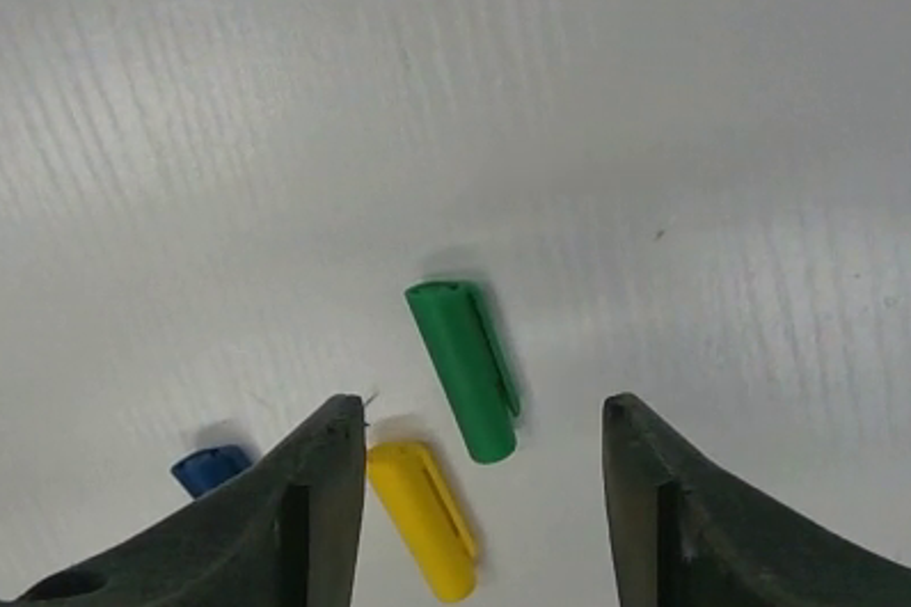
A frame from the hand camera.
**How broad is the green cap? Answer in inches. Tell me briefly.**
roughly 0.6 inches

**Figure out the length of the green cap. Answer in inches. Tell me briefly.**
close to 1.6 inches

